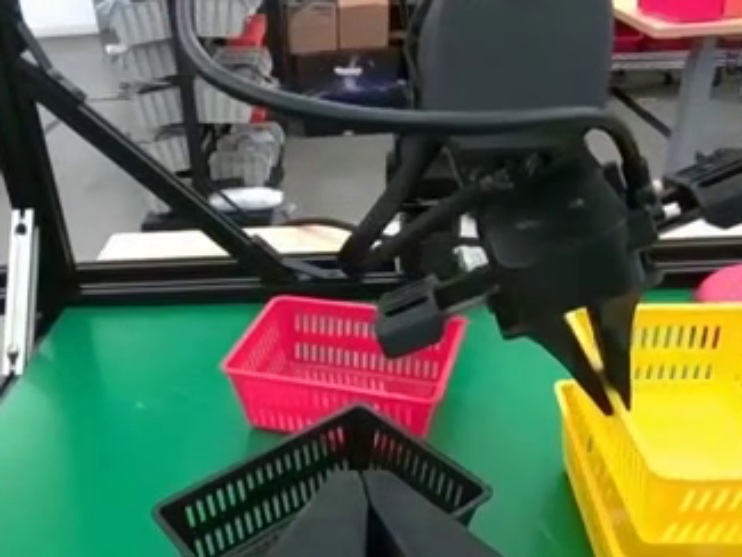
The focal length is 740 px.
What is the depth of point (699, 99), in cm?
221.9
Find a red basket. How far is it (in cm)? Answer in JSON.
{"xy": [300, 384], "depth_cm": 47.6}
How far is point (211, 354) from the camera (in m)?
0.619
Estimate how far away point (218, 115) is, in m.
2.598
